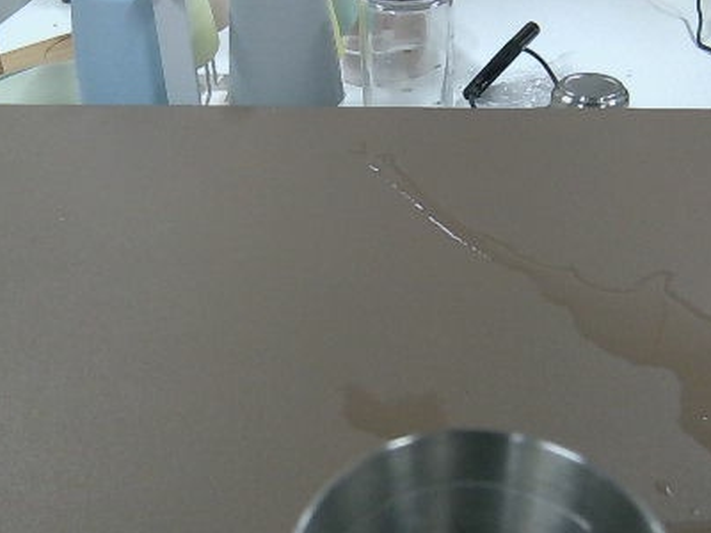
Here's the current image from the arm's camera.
What's the distance to the spot at pixel (471, 64) from the camera position? Report lengths in mm. Number only.
=> 783
Depth to the spot at pixel (461, 342), please. Report lengths in mm. Number only.
=> 305
Find the distance between the spot at pixel (599, 194) and the camera. Report lengths in mm. Number only.
=> 383
i need the depth for the spot at pixel (464, 54)
Report lengths in mm. Number only.
=> 804
What's the depth of the spot at pixel (395, 251) in this frame? Report lengths in mm. Number only.
=> 355
